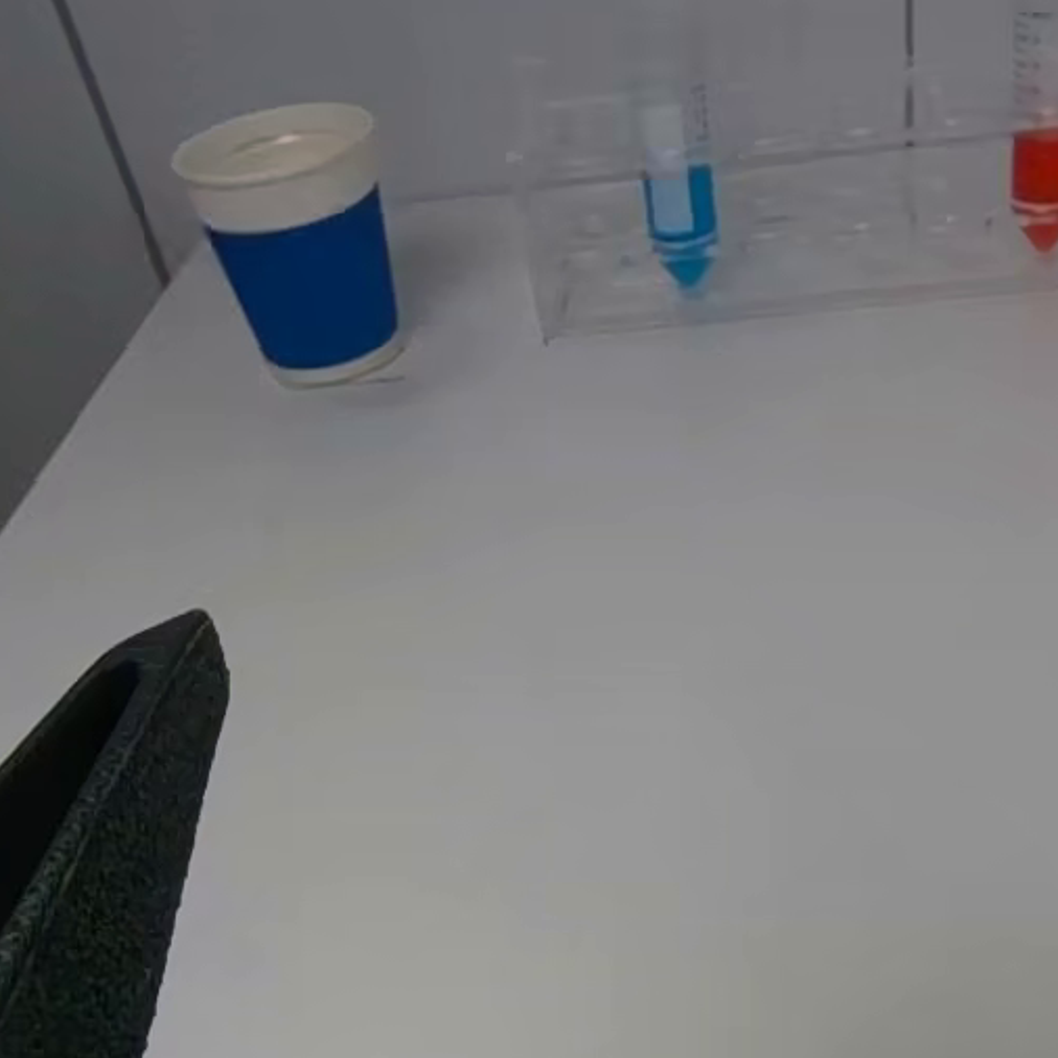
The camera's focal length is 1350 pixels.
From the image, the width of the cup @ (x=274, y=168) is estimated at 0.07 m.
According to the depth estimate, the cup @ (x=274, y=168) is 0.55 m from the camera.
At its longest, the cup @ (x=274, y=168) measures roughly 0.11 m.
